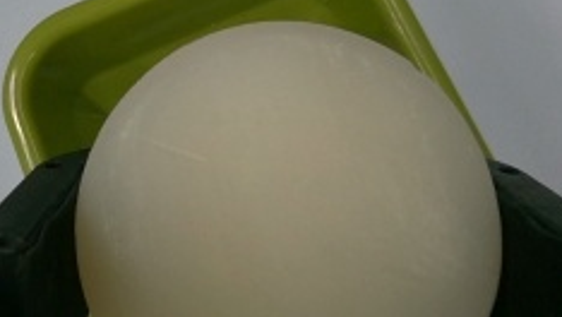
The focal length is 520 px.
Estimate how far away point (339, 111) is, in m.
0.071
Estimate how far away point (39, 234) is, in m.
0.069
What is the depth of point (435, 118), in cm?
7.4
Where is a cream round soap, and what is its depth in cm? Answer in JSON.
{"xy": [289, 222], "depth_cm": 7.0}
